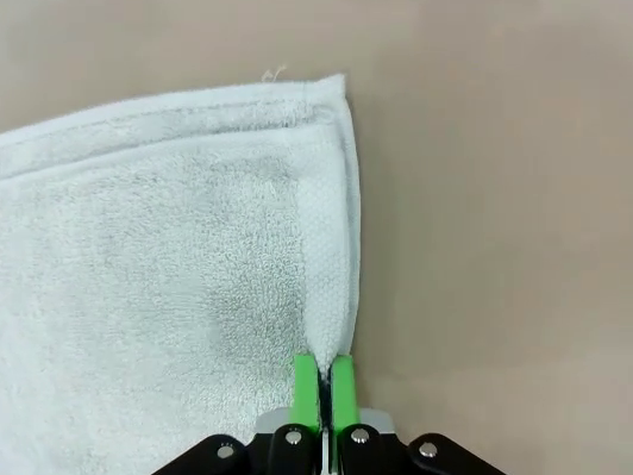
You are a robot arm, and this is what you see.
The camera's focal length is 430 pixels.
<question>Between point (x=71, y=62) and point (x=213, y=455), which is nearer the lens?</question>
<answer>point (x=213, y=455)</answer>
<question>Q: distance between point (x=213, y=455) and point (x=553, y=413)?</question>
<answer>about 14.2 centimetres</answer>
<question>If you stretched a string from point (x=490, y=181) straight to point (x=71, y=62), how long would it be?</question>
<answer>about 17.9 centimetres</answer>
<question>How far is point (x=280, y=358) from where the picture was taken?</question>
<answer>about 14.6 centimetres</answer>
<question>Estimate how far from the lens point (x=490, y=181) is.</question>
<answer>about 14.6 centimetres</answer>
